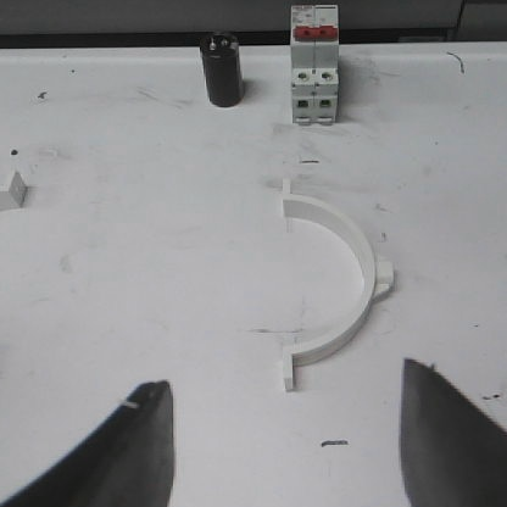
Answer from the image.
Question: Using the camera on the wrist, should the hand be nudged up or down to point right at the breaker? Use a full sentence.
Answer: In my own camera frame, to point at the breaker I have to go up.

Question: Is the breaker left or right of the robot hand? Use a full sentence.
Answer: The side of the gripper that the breaker is on is the right.

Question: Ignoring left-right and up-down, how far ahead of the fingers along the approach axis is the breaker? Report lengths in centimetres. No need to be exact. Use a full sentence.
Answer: The approach-axis offset between the TCP and the breaker is 37 centimeters.

